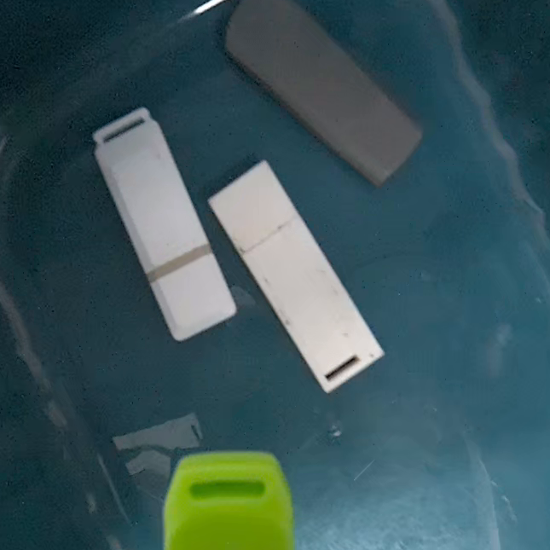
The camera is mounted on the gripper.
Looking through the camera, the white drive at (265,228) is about 0.144 m away.
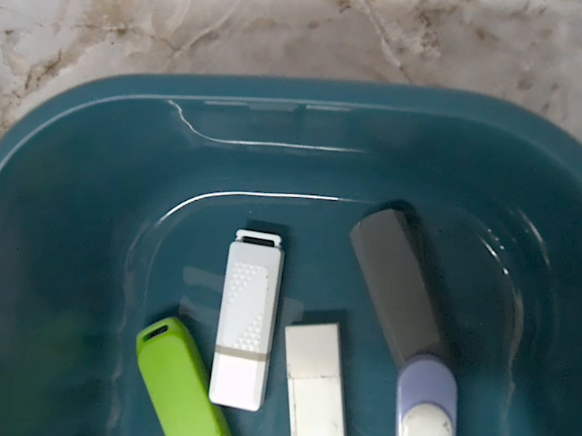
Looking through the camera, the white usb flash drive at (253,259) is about 0.167 m away.
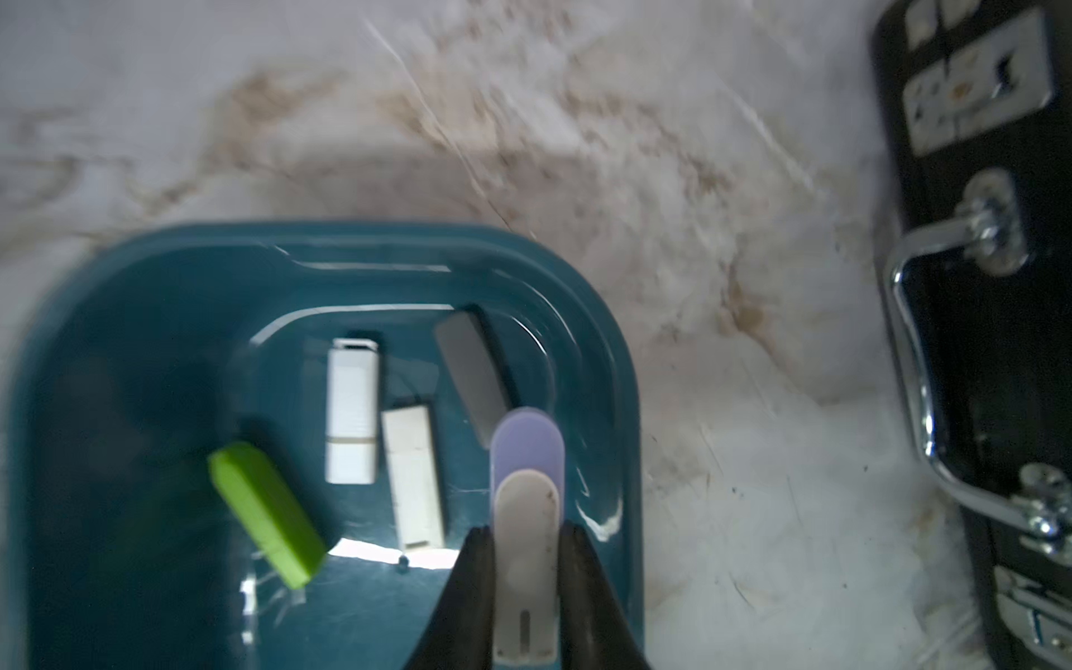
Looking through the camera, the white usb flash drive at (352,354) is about 0.153 m away.
